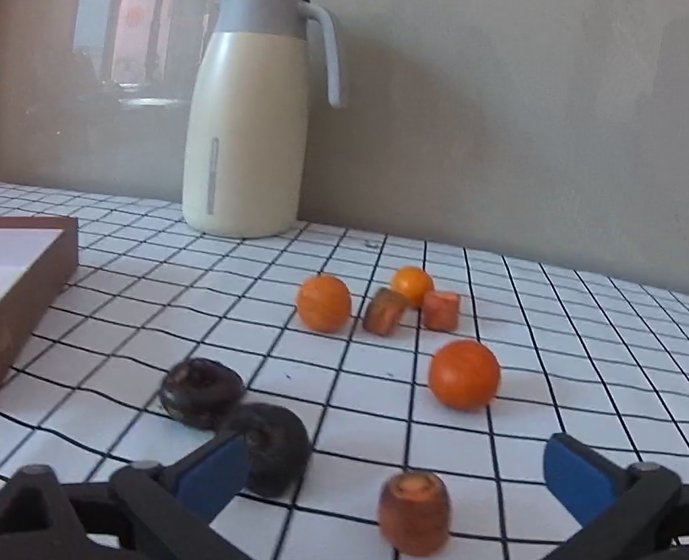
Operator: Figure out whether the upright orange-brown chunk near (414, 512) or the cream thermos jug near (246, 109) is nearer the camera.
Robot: The upright orange-brown chunk.
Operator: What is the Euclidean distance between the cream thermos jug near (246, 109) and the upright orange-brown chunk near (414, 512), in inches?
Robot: 17 inches.
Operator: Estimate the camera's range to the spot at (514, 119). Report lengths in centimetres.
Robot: 57 centimetres.
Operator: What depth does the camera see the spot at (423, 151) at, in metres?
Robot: 0.60 metres.
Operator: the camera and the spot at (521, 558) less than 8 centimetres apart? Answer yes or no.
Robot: No.
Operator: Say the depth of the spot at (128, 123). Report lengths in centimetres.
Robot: 65 centimetres.
